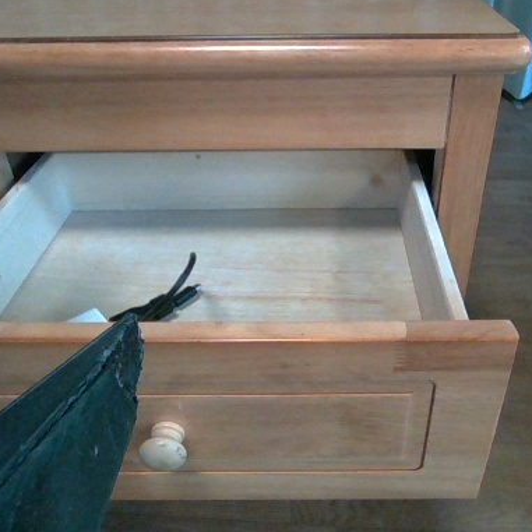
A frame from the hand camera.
The distance between the camera and the drawer at column 330, row 370 comes out to 28.4 centimeters.
In this image, the depth of the knob at column 162, row 454 is roughly 29.1 centimeters.
The knob at column 162, row 454 is approximately 2.2 centimeters in width.
